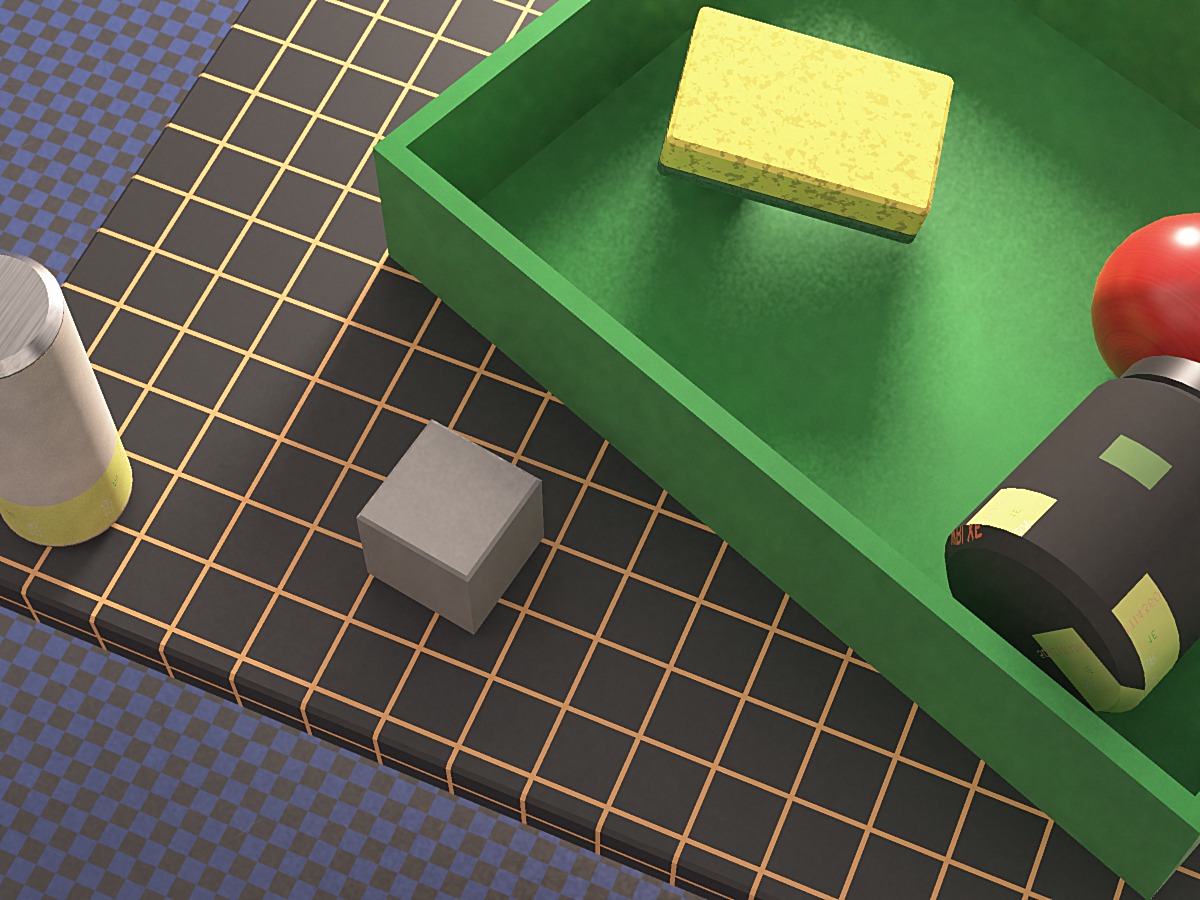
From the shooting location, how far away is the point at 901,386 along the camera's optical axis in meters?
0.867

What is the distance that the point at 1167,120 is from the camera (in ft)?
3.060

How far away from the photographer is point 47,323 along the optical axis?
72.7 cm

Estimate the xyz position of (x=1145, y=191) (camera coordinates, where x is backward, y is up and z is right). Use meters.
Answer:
(-0.914, 0.111, 0.234)

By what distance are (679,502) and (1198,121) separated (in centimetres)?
29.3

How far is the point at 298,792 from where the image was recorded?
146.3 cm

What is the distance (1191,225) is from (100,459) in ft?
1.390

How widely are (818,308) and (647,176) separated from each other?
97 millimetres

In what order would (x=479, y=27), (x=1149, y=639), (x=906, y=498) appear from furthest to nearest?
(x=479, y=27) > (x=906, y=498) > (x=1149, y=639)

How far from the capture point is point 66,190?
5.598 ft

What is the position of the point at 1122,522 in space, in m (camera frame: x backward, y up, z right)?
(-0.737, -0.025, 0.181)

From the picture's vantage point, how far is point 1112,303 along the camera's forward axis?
0.822 meters

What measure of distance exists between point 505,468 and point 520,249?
8.5 centimetres

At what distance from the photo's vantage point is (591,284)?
2.922ft

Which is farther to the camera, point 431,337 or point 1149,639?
point 431,337

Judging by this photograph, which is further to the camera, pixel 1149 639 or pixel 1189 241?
pixel 1189 241

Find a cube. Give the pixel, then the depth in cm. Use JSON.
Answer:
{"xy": [452, 526], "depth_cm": 78.4}

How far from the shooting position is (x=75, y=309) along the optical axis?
0.887m
